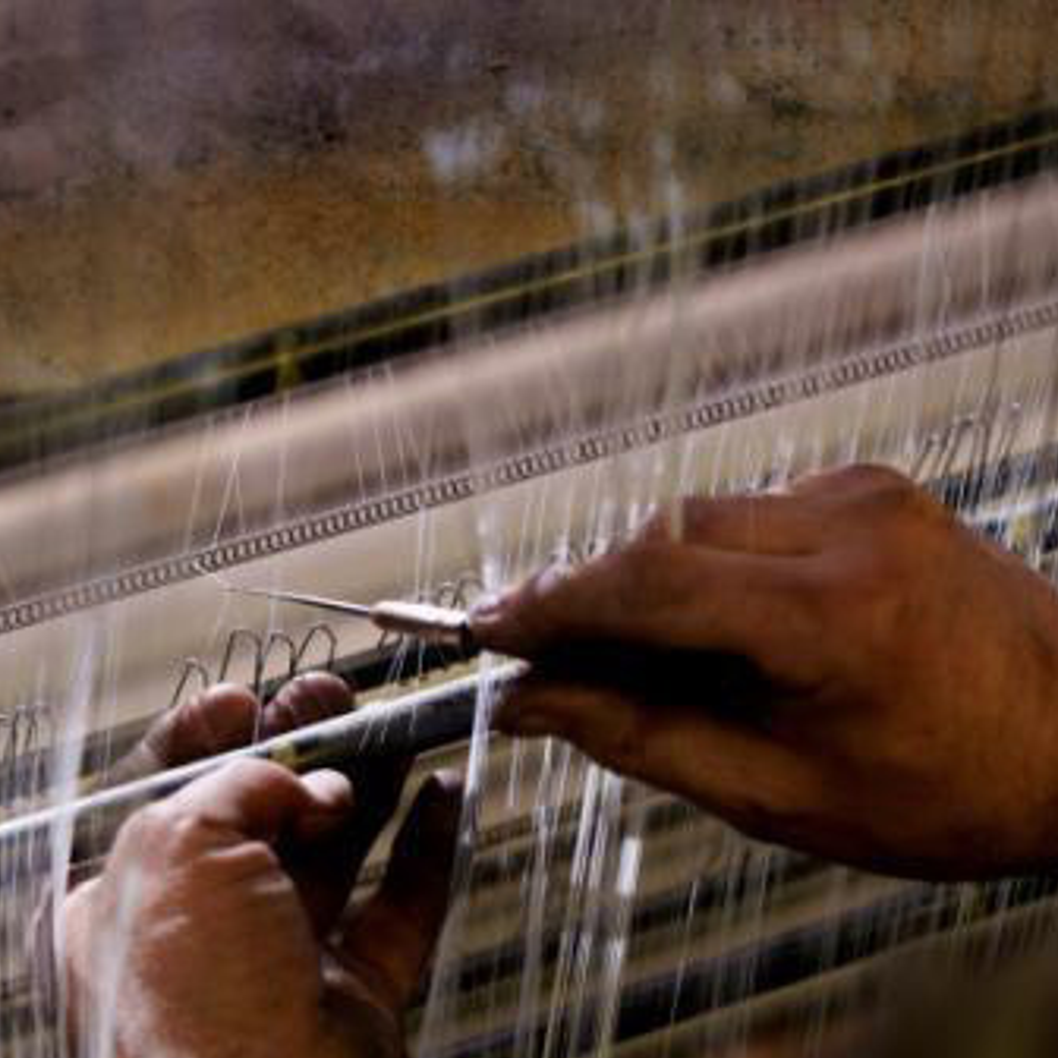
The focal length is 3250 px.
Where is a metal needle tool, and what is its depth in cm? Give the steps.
Position in the image: (385, 615)
Opposite edges: (218, 580), (473, 640)
Apparent span = √((473 − 218)² + (640 − 580)²) = 262 px
Real span ≈ 6.3 cm
Depth = focal length × real span ÷ apparent span = 3250 × 6.3 ÷ 262 = 78.1 cm
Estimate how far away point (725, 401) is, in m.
0.85
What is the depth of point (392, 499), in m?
0.84
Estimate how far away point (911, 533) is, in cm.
77.6
